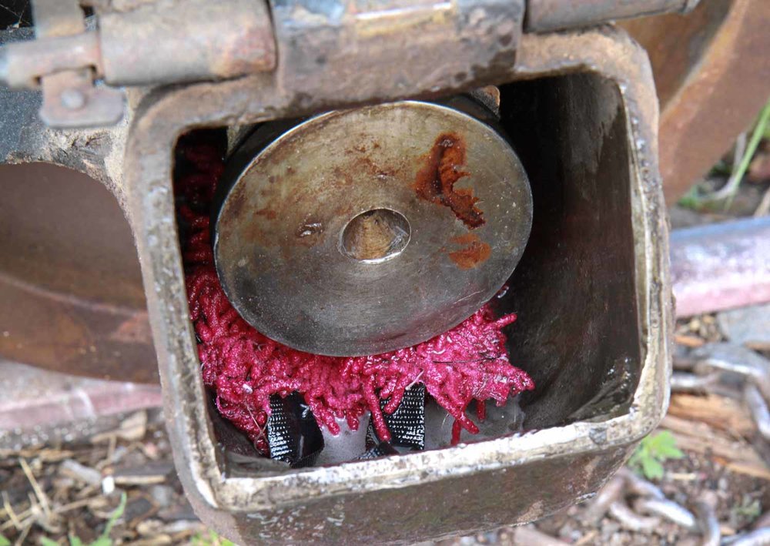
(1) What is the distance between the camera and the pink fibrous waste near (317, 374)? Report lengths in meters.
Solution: 0.632 m
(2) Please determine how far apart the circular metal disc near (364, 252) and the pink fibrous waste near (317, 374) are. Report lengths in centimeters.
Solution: 7.8 cm
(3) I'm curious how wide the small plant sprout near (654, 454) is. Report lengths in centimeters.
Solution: 3.3 cm
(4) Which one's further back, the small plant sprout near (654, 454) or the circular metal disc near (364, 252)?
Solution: The small plant sprout
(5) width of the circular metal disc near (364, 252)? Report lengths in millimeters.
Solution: 136 mm
